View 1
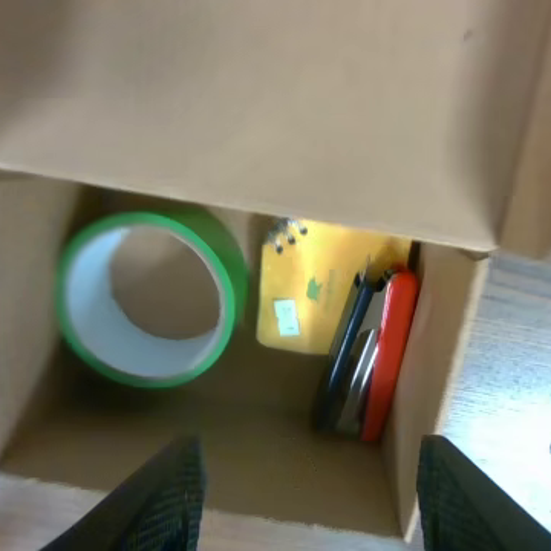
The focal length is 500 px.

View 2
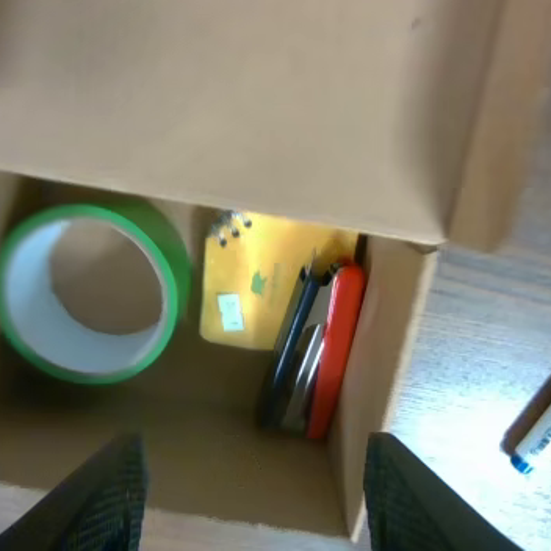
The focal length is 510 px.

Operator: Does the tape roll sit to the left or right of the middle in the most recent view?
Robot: left
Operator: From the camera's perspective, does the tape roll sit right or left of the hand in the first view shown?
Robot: left
